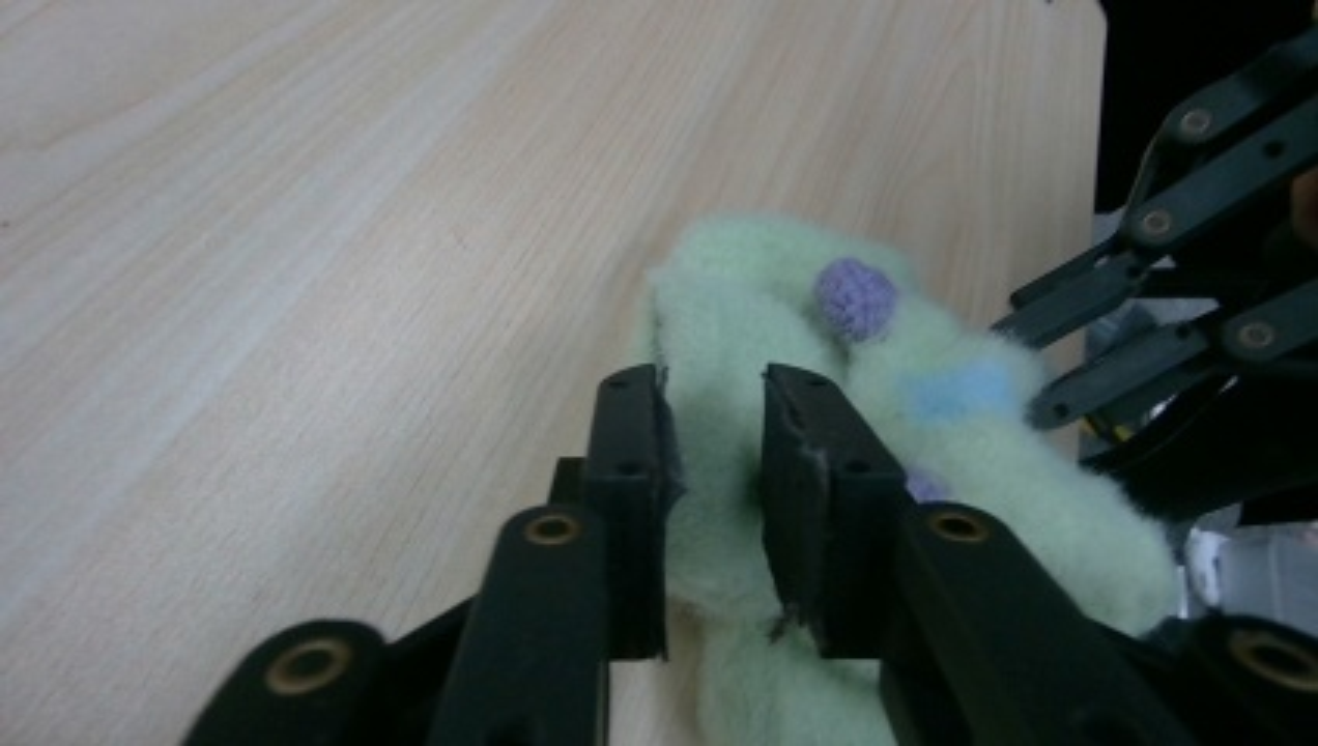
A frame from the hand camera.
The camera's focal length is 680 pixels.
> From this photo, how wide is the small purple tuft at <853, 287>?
About 14 mm.
